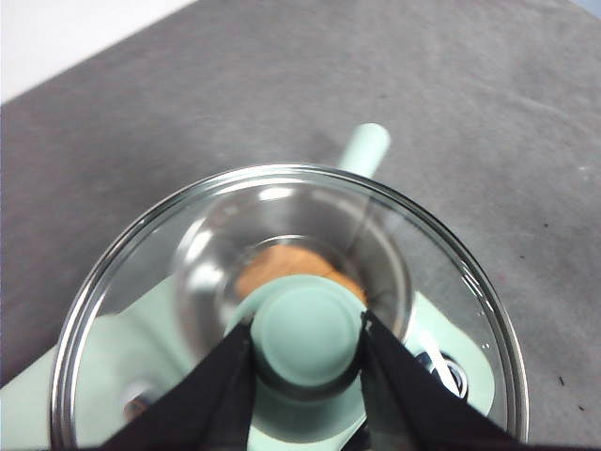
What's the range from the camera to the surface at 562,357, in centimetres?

41 centimetres

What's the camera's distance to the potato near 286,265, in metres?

0.19 metres

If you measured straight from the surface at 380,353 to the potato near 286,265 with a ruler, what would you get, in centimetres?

10 centimetres

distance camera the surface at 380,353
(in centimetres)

10 centimetres

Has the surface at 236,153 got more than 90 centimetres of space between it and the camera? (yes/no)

no

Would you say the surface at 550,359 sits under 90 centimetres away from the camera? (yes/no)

yes

